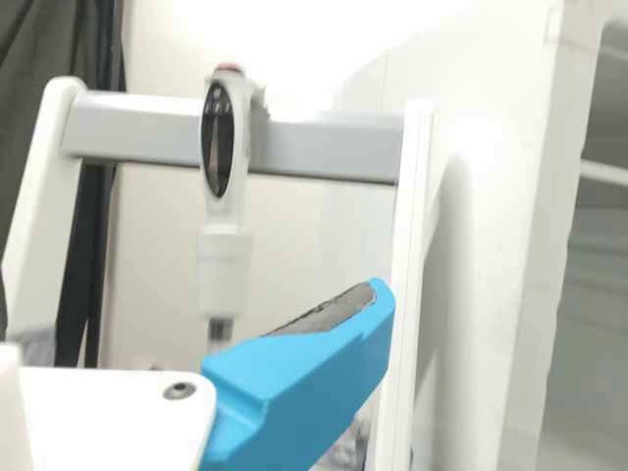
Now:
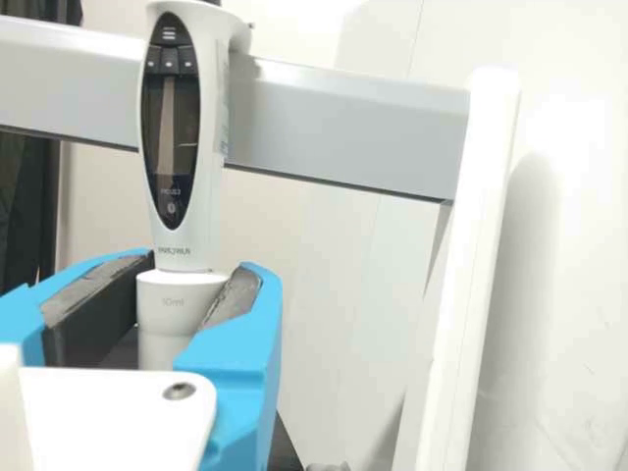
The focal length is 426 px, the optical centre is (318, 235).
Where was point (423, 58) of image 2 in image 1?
[389, 104]
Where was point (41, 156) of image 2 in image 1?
[92, 224]
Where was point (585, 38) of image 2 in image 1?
[475, 76]
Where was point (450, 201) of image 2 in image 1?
[397, 183]
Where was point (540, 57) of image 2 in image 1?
[454, 92]
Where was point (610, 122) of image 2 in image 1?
[493, 123]
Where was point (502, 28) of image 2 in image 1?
[433, 77]
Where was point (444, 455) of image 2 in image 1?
[404, 345]
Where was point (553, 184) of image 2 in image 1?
[469, 170]
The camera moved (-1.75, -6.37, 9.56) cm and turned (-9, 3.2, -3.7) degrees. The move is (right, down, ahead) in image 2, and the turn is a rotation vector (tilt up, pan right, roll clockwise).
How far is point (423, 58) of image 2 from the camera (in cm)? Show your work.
Same point in image 1: (389, 104)
Lens distortion: small
With the camera's turn undone = (389, 104) rotated by (9, -3.2, 3.7) degrees = (379, 32)
Parallax in x = 379 - 423 = -44 px
Pixels from centre = 379 - 318 = 61 px
Depth = (focal length * move right - pixels from centre * move ahead) / parallax = (426 * (-1.75) - 61 * 9.56) / (-44) = (-745.5 - 583.16) / (-44) = -1328.66 / (-44) = 30.2 cm
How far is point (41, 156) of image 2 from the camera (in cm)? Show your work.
Same point in image 1: (92, 224)
Lens distortion: small
With the camera's turn undone = (92, 224) rotated by (9, -3.2, 3.7) degrees = (59, 138)
Parallax in x = 59 - 41 = 18 px
Pixels from centre = 59 - 318 = -259 px
Depth = (focal length * move right - pixels from centre * move ahead) / parallax = (426 * (-1.75) - (-259) * 9.56) / 18 = (-745.5 - (-2476.04)) / 18 = 1730.54 / 18 = 96.1 cm
